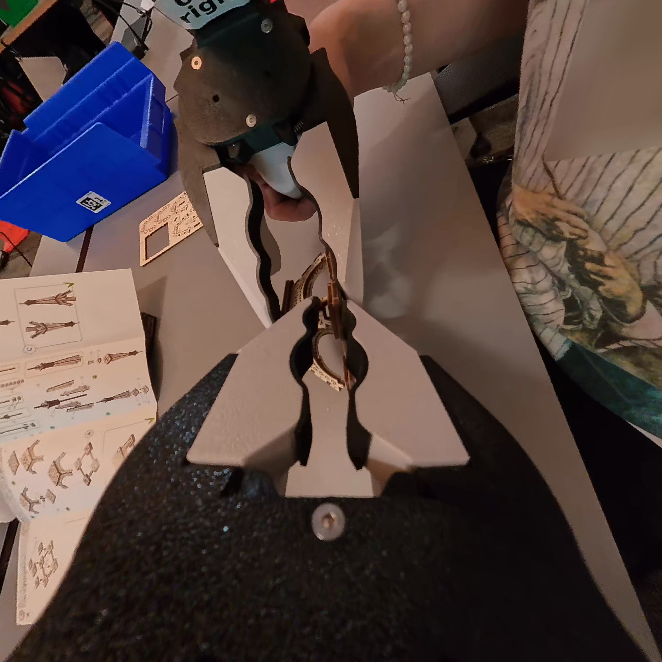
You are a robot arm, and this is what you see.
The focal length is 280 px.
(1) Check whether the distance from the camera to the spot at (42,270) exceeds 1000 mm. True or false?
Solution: false
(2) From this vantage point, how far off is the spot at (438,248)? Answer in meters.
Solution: 0.243
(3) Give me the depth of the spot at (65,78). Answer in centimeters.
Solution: 202.0
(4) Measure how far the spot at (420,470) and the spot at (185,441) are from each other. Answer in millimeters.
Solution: 56
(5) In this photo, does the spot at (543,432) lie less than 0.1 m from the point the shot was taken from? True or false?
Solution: false
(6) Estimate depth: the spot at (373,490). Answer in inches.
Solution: 7.9
